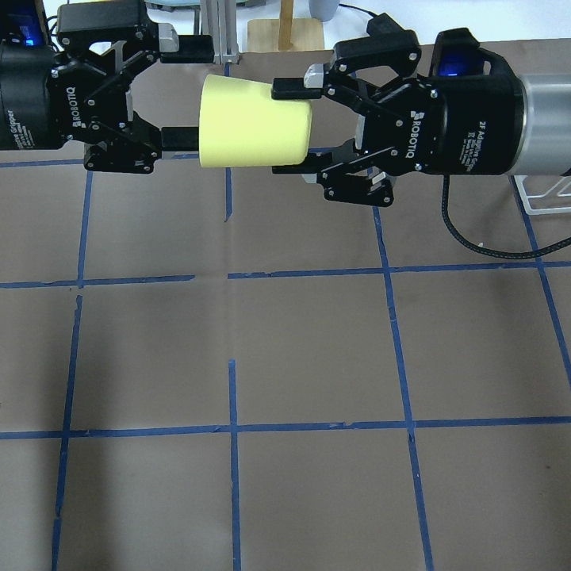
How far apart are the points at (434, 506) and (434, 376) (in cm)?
17.7
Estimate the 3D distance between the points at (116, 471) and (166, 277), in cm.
30.1
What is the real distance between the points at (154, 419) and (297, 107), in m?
0.521
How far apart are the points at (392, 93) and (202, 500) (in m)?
0.568
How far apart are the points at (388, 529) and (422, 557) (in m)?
0.051
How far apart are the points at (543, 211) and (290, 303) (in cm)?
44.3
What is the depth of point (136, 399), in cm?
80.8
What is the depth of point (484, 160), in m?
0.413
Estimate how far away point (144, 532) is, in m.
0.737
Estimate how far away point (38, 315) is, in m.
0.876
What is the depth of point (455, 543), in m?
0.713
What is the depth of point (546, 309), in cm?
83.3
